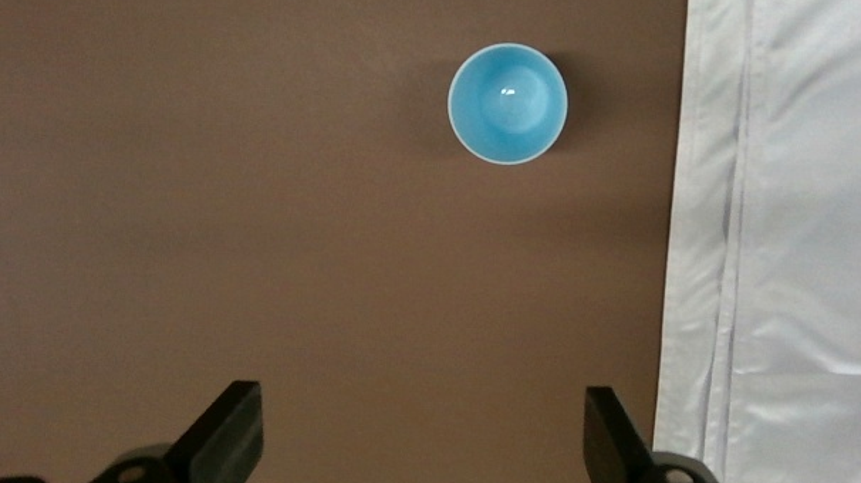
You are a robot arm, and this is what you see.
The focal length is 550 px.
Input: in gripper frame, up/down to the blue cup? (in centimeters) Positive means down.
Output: -12.3
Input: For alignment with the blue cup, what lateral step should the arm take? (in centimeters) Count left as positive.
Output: -4.6
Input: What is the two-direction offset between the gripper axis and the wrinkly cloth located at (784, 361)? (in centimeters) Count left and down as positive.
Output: (-27.1, 8.8)
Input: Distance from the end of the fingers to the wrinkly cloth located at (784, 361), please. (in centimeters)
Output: 39.1
